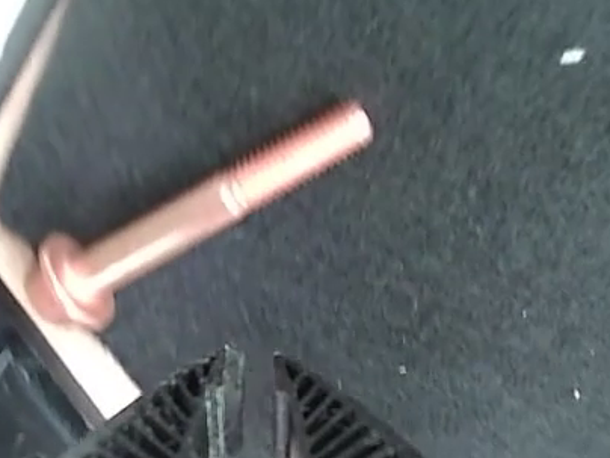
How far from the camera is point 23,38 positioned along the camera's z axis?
143mm

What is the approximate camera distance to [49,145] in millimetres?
152

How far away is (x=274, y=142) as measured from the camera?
0.15m

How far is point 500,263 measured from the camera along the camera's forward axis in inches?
6.52

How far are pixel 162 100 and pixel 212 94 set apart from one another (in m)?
0.01

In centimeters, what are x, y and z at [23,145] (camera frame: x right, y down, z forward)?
(-6.3, -1.9, 15.2)

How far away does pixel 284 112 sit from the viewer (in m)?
0.15

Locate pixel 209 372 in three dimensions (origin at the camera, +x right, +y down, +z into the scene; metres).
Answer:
(-0.018, 0.026, 0.124)

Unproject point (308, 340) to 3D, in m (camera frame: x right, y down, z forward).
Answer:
(0.001, 0.029, 0.174)

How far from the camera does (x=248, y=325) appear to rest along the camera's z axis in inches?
6.77

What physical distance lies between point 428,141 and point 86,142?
0.248 feet

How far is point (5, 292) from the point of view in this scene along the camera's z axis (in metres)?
0.17

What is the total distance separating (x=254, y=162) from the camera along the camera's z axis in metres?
0.15

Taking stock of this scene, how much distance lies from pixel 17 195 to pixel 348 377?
0.09 metres

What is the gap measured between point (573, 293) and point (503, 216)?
0.03 meters

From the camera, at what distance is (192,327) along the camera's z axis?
171 millimetres

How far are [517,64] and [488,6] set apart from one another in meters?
0.01
